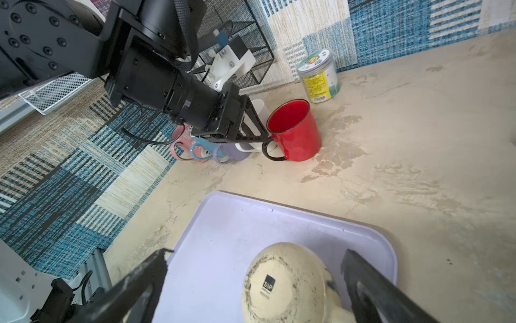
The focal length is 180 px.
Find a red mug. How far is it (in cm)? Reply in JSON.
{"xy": [298, 136], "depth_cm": 32.3}
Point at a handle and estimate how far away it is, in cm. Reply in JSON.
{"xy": [264, 148], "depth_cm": 34.9}
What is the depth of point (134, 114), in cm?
68.5
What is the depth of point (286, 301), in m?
0.155
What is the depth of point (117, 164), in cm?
65.9
